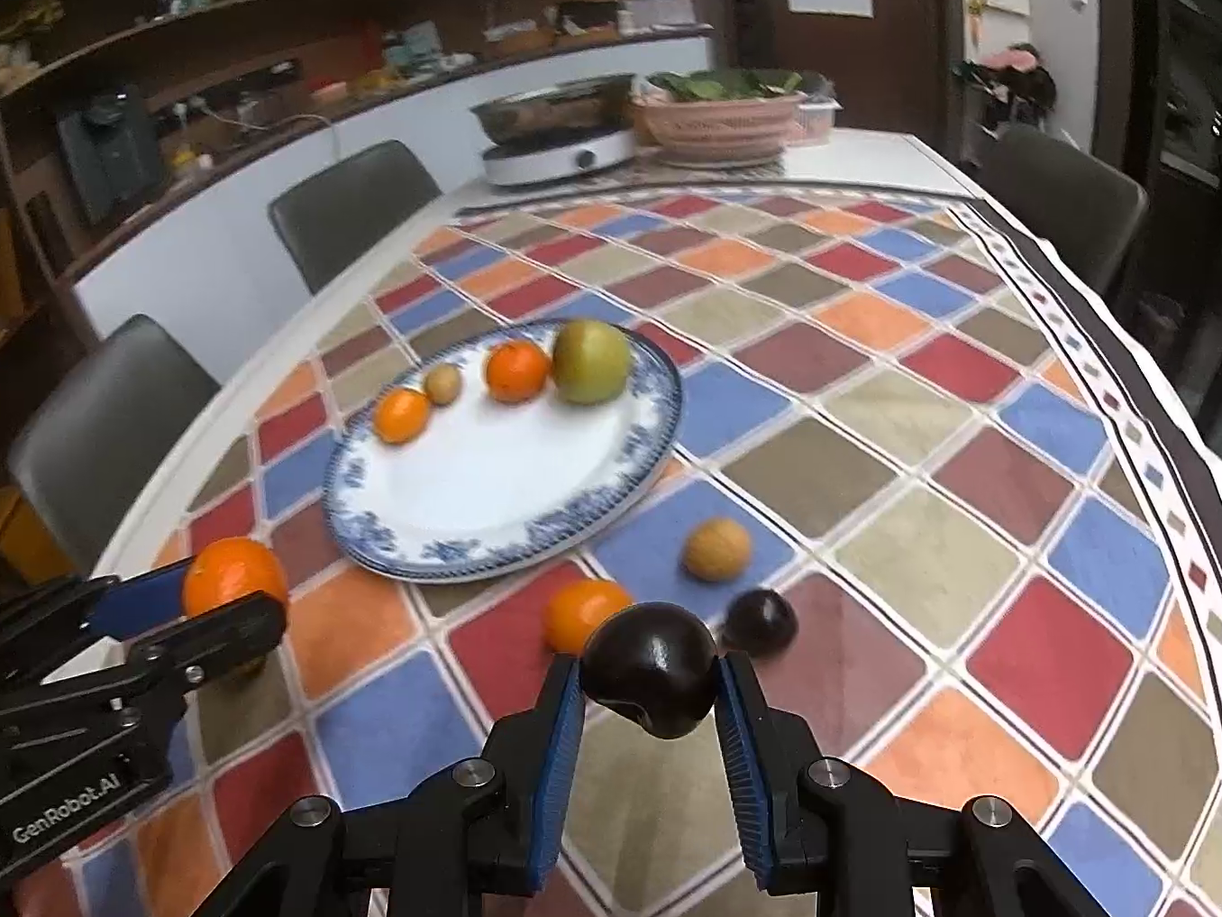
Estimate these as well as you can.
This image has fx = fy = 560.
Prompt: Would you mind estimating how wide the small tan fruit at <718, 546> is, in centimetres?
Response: 2.7 cm

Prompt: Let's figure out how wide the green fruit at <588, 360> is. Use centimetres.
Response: 4.3 cm

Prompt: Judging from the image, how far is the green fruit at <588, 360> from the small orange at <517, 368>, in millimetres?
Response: 50 mm

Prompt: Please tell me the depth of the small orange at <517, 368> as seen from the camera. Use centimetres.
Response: 31.2 cm

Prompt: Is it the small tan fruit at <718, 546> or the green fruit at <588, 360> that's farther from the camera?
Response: the green fruit

